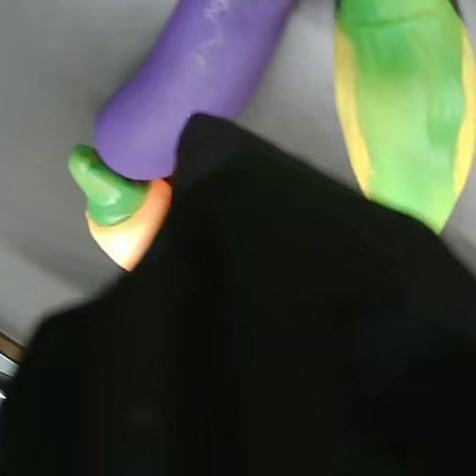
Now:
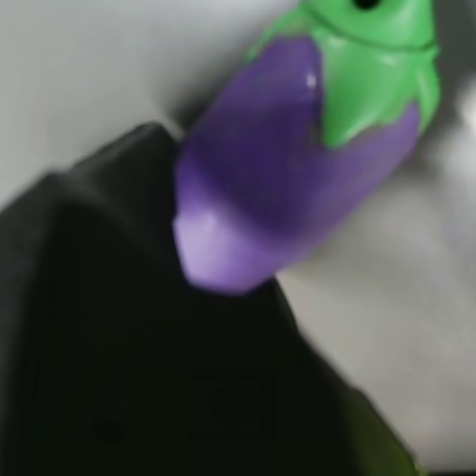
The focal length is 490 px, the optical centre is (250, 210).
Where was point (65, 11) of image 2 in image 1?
out of view
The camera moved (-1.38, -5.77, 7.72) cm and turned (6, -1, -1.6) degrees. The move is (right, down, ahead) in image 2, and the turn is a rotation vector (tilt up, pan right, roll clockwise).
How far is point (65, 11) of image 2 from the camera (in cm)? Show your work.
Same point in image 1: out of view, so can't triangulate
Estimated depth ≈ 9.8 cm
